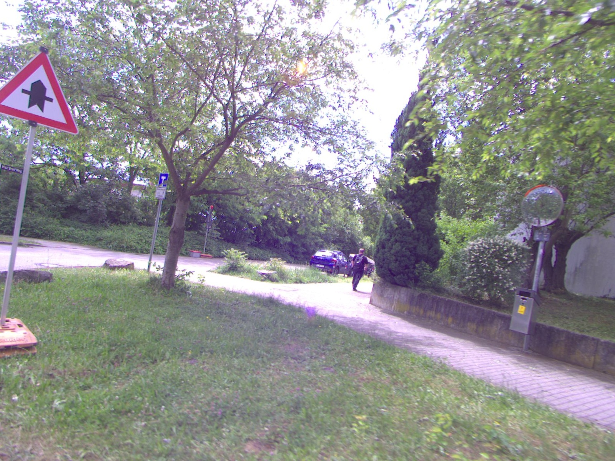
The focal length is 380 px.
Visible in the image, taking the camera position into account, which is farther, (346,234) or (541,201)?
(346,234)

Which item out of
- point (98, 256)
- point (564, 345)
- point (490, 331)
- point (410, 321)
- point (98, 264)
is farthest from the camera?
point (98, 256)

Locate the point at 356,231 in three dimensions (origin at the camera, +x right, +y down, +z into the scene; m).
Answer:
(6.08, 0.08, 47.94)

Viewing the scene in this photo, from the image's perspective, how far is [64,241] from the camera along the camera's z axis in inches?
699

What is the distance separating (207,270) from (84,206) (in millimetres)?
8464

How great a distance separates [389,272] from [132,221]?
15905mm

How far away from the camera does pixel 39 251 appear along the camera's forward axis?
13.6m

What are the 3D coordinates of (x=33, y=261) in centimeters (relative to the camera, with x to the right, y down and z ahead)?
(-820, 89, 1103)

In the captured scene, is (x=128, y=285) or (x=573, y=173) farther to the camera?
(x=573, y=173)

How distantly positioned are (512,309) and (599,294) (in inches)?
217

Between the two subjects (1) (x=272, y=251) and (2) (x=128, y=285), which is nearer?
(2) (x=128, y=285)

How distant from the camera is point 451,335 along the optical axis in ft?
27.8

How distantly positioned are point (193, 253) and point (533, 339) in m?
17.7

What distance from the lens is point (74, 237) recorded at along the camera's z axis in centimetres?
1801

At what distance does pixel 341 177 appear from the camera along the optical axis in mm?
9190

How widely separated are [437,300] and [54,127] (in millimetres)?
8906

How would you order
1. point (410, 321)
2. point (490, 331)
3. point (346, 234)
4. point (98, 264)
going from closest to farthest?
point (490, 331) < point (410, 321) < point (98, 264) < point (346, 234)

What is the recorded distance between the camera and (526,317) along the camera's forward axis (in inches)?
294

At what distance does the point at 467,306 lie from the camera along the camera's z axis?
9.19 metres

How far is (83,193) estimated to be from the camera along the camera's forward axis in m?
20.0

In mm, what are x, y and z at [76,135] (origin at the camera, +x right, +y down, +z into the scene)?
(-2565, -1012, 4149)

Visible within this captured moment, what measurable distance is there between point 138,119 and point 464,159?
453cm

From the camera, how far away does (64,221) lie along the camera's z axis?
1906cm
